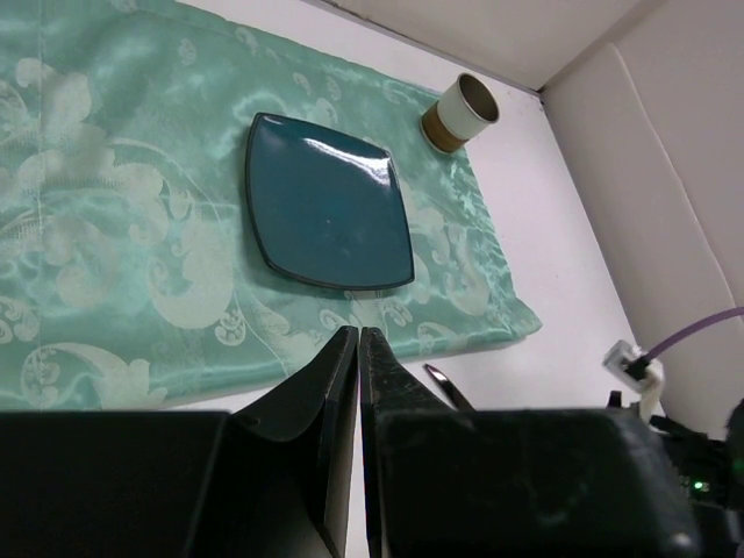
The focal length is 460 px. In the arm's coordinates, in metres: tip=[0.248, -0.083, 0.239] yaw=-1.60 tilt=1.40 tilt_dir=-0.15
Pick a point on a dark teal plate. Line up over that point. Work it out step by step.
Dark teal plate: pixel (323, 192)
Spot straight below the gripper: (183, 430)
Offset right in the picture ≈ 0.090 m
Offset up in the picture ≈ 0.237 m
Picture right, in the arm's axes = (cos(yaw), sin(yaw)) = (cos(-1.60), sin(-1.60)) = (-0.029, -1.000)
Picture up, in the arm's axes = (-sin(yaw), cos(yaw)) = (1.000, -0.029)
Move = offset right * picture right + offset up * picture up = 0.090 * (-0.029, -1.000) + 0.237 * (1.000, -0.029) = (0.234, -0.097) m
New position = tip + move = (0.248, -0.083) + (0.234, -0.097) = (0.482, -0.180) m
Distance to move = sqrt(0.234^2 + (-0.097)^2) = 0.253 m
Lined up before the move (within 0.02 m)? 0.253 >= 0.02, so no
